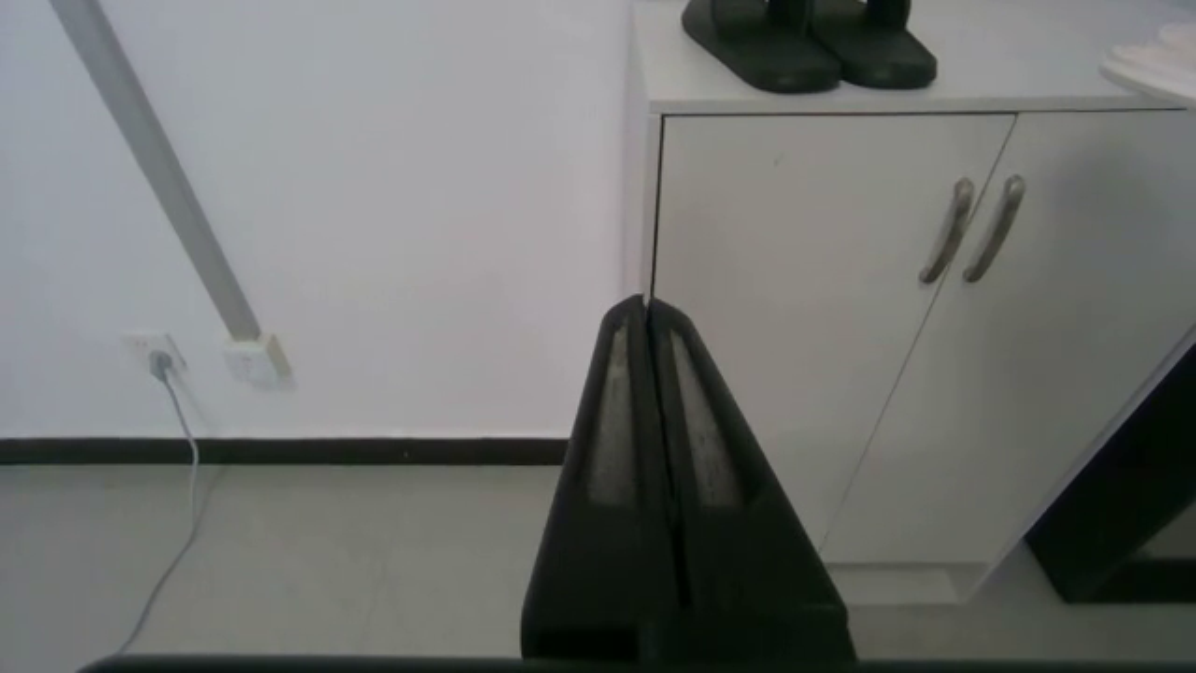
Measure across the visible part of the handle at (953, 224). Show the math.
Real size ≈ 8.9 cm
Opposite edges: (930, 283), (970, 182)
Size in pixels = sqrt((970 - 930)^2 + (283 - 182)^2) = 109 px
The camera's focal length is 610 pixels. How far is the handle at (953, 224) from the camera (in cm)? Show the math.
Distance = focal length * real size / size in pixels = 610 * 8.9 / 109 = 49.8 cm
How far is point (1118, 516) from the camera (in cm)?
84.3
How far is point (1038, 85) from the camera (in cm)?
43.8
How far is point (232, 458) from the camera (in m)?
1.112
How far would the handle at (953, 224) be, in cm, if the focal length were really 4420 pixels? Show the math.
Distance = focal length * real size / size in pixels = 4420 * 8.9 / 109 = 360.9 cm
